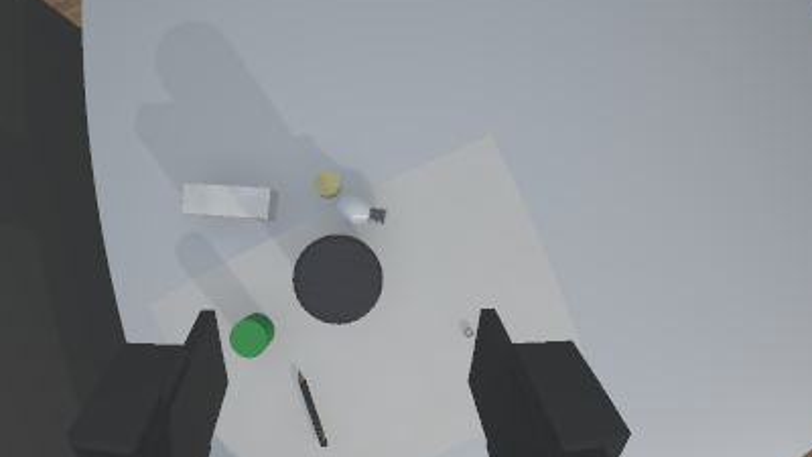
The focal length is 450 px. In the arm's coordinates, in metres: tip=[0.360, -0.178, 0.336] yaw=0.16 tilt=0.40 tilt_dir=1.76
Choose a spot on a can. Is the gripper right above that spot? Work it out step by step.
Can: at (337, 279)
Going straight down, the gripper lands at: (351, 273)
Error right in the picture ≈ -0.011 m
Error up in the picture ≈ -0.004 m
Picture right, in the arm's axes = (cos(yaw), sin(yaw)) = (cos(0.16), sin(0.16)) = (0.987, 0.159)
Picture up, in the arm's axes = (-sin(yaw), cos(yaw)) = (-0.159, 0.987)
Move = error right · picture right + error up · picture up = -0.011 · (0.987, 0.159) + (-0.004) · (-0.159, 0.987) = (-0.010, -0.006) m
New position = tip + move = (0.360, -0.178) + (-0.010, -0.006) = (0.350, -0.184) m
Length of the move = √((-0.010)² + (-0.006)²) = 0.012 m
Lined up (within 0.02 m)? 0.012 < 0.02, so yes
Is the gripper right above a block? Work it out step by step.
Block: at (230, 202)
Going straight down, the gripper lands at: (351, 273)
Error right in the picture ≈ -0.116 m
Error up in the picture ≈ 0.065 m
Picture right, in the arm's axes = (cos(yaw), sin(yaw)) = (cos(0.16), sin(0.16)) = (0.987, 0.159)
Picture up, in the arm's axes = (-sin(yaw), cos(yaw)) = (-0.159, 0.987)
Move = error right · picture right + error up · picture up = -0.116 · (0.987, 0.159) + 0.065 · (-0.159, 0.987) = (-0.125, 0.046) m
New position = tip + move = (0.360, -0.178) + (-0.125, 0.046) = (0.235, -0.132) m
Length of the move = √((-0.125)² + 0.046²) = 0.133 m
Lined up (within 0.02 m)? 0.133 ≥ 0.02, so no
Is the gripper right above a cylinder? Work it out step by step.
Cylinder: at (252, 336)
Going straight down, the gripper lands at: (351, 273)
Error right in the picture ≈ -0.097 m
Error up in the picture ≈ -0.065 m
Picture right, in the arm's axes = (cos(yaw), sin(yaw)) = (cos(0.16), sin(0.16)) = (0.987, 0.159)
Picture up, in the arm's axes = (-sin(yaw), cos(yaw)) = (-0.159, 0.987)
Move = error right · picture right + error up · picture up = -0.097 · (0.987, 0.159) + (-0.065) · (-0.159, 0.987) = (-0.085, -0.080) m
New position = tip + move = (0.360, -0.178) + (-0.085, -0.080) = (0.275, -0.258) m
Length of the move = √((-0.085)² + (-0.080)²) = 0.117 m
Lined up (within 0.02 m)? 0.117 ≥ 0.02, so no
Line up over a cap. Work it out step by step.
Cap: at (327, 183)
Going straight down, the gripper lands at: (351, 273)
Error right in the picture ≈ -0.024 m
Error up in the picture ≈ 0.085 m
Picture right, in the arm's axes = (cos(yaw), sin(yaw)) = (cos(0.16), sin(0.16)) = (0.987, 0.159)
Picture up, in the arm's axes = (-sin(yaw), cos(yaw)) = (-0.159, 0.987)
Move = error right · picture right + error up · picture up = -0.024 · (0.987, 0.159) + 0.085 · (-0.159, 0.987) = (-0.037, 0.080) m
New position = tip + move = (0.360, -0.178) + (-0.037, 0.080) = (0.323, -0.098) m
Length of the move = √((-0.037)² + 0.080²) = 0.088 m
Lined up already (within 0.02 m)? 0.088 ≥ 0.02, so no
